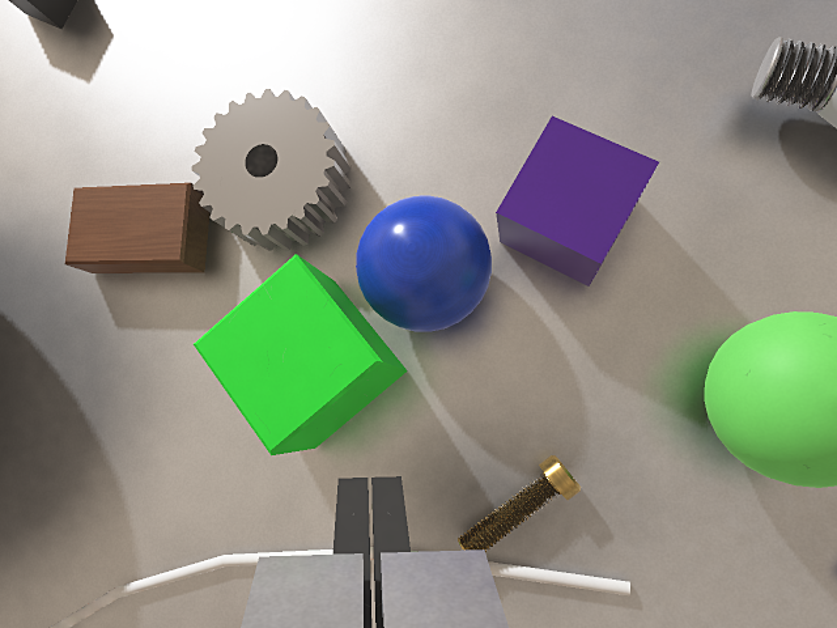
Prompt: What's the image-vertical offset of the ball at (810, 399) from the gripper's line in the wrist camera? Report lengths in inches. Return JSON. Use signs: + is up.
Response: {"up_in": 1.0}

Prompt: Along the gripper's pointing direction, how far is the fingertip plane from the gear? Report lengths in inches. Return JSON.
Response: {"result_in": 3.2}

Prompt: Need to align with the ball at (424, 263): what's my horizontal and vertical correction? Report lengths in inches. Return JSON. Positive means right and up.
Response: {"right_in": 0.6, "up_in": 2.0}

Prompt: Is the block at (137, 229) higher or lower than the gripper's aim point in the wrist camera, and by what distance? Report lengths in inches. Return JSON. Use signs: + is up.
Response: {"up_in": 2.1}

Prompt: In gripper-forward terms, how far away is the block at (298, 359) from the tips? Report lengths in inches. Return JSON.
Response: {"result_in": 1.5}

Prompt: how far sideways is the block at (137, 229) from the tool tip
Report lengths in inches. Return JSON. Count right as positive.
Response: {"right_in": -3.1}

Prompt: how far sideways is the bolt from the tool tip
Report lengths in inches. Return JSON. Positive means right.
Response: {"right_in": 1.7}

